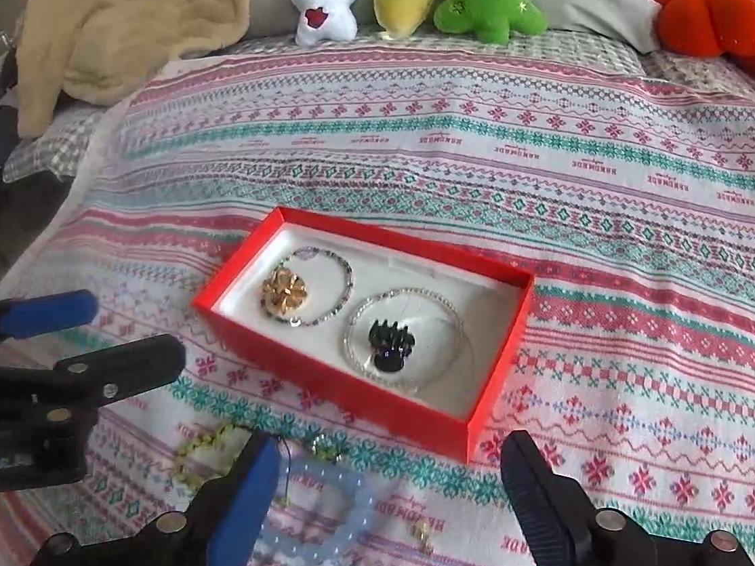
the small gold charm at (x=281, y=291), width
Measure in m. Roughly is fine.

roughly 0.03 m

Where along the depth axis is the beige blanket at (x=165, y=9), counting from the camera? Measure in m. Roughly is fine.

roughly 0.59 m

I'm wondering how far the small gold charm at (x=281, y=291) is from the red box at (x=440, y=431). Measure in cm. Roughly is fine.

roughly 13 cm

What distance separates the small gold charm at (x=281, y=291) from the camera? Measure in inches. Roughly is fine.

roughly 10 in

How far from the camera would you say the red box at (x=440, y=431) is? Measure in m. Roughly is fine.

roughly 0.19 m

